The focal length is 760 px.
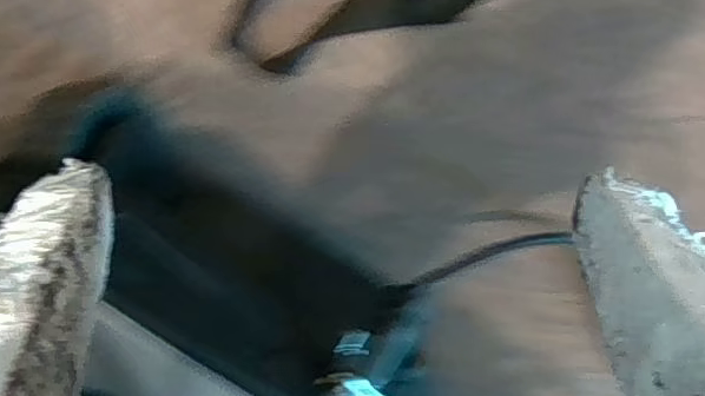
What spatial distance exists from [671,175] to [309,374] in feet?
0.891

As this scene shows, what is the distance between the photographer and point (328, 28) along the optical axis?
21.24 inches

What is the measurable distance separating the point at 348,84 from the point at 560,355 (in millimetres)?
284

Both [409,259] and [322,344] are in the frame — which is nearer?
[322,344]

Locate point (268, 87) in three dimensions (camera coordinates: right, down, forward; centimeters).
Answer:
(-6.5, -8.2, 57.9)

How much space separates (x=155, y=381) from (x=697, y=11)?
37.8 centimetres

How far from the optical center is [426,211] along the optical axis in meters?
0.598

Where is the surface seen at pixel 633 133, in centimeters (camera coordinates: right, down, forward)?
(17.9, -4.1, 51.8)

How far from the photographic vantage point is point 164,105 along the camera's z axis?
2.021 feet

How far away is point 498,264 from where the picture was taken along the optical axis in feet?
1.988

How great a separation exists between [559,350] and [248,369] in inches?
12.06

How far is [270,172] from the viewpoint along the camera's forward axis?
2.042 ft

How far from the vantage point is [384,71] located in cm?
54.5

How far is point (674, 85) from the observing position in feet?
1.622

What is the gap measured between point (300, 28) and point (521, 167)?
0.184 m

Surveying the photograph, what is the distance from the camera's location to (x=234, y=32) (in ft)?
1.847

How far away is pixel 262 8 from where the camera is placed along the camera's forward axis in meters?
0.546

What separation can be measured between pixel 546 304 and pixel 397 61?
8.99 inches

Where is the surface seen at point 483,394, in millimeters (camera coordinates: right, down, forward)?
(115, 176, 689)
